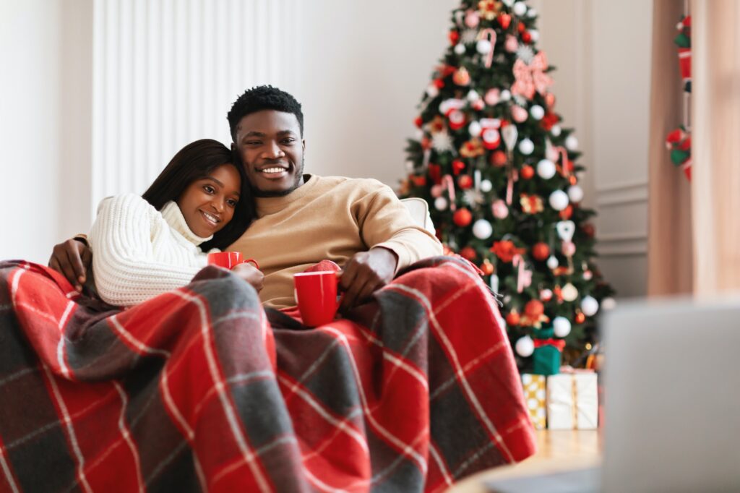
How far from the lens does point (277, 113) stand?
1.96 metres

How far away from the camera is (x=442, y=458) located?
1.26 metres

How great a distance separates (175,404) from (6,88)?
241 cm

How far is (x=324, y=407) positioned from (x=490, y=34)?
2.38 metres

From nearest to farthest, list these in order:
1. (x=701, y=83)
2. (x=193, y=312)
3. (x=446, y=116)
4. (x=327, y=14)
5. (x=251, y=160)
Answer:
(x=193, y=312) < (x=251, y=160) < (x=701, y=83) < (x=446, y=116) < (x=327, y=14)

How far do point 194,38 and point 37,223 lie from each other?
1104mm

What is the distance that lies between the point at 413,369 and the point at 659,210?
6.49 feet

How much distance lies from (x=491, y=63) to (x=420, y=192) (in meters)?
0.65

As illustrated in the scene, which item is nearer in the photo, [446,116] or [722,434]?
[722,434]

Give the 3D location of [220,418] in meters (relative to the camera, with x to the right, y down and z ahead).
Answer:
(-0.21, 0.24, 0.99)

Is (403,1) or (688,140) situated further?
(403,1)

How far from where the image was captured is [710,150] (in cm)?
260

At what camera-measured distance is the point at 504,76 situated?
3.09 metres

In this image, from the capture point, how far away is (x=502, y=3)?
3.14 m

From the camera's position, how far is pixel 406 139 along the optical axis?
11.4ft

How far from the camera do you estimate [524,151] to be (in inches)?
117

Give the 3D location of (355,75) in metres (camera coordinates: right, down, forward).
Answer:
(-0.07, -0.90, 3.71)

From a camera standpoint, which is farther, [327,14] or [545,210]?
[327,14]

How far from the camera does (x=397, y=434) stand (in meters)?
1.20

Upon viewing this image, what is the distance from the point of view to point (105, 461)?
1.16 meters

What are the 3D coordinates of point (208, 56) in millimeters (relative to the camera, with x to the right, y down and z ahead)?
(-766, -903, 3350)

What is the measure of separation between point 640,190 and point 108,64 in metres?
2.51

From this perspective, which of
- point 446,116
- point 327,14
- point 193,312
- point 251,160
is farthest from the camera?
point 327,14
